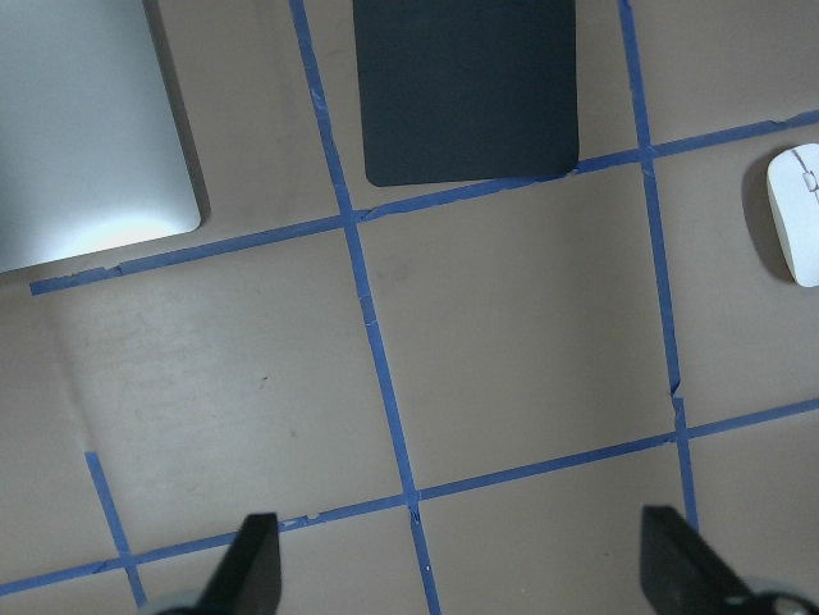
How far vertically does the mouse sit from the gripper's forward line, in the gripper's own frame?
Answer: up by 0.130 metres
Distance of the mouse from the lens?
Answer: ~0.457 metres
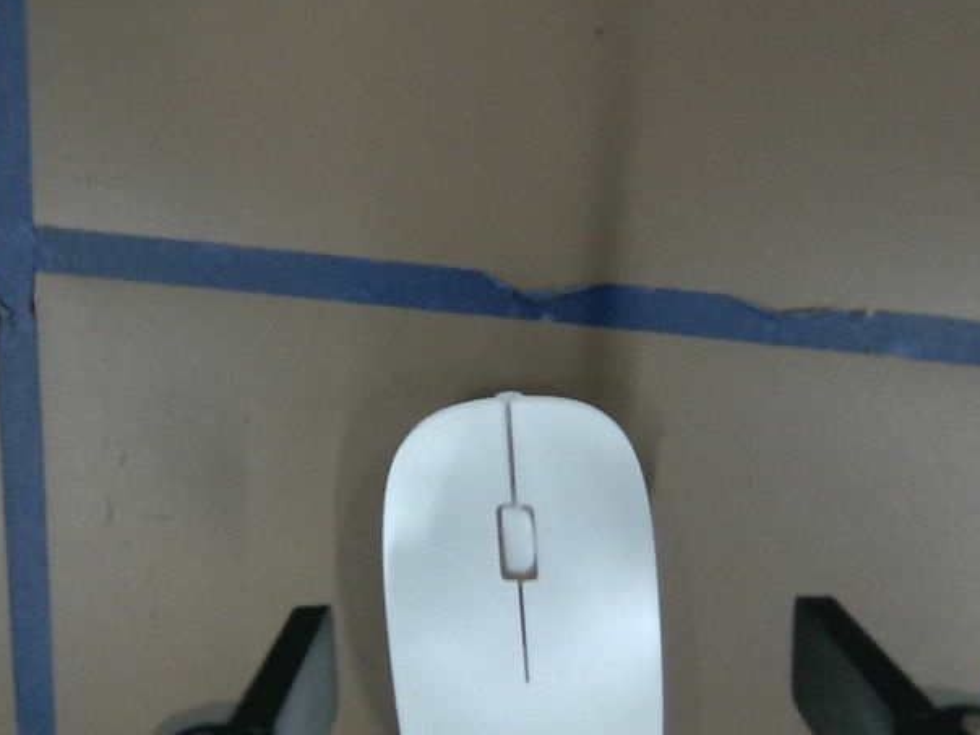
Distance of the mouse from the lens?
Answer: ~0.154 metres
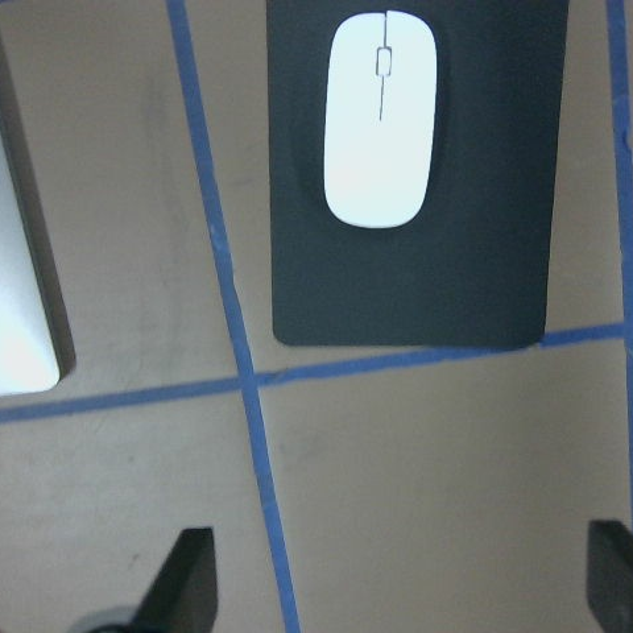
Distance of the mouse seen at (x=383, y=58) from the lens?
Answer: ~0.330 metres
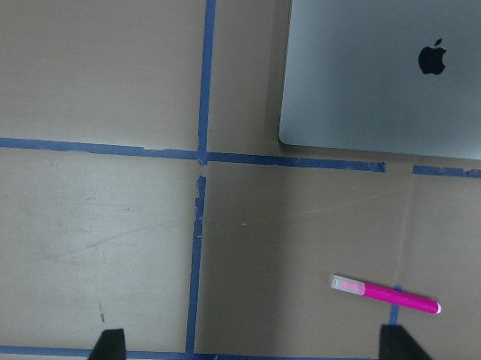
Distance of the pen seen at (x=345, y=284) from the lens?
Answer: ~0.480 metres
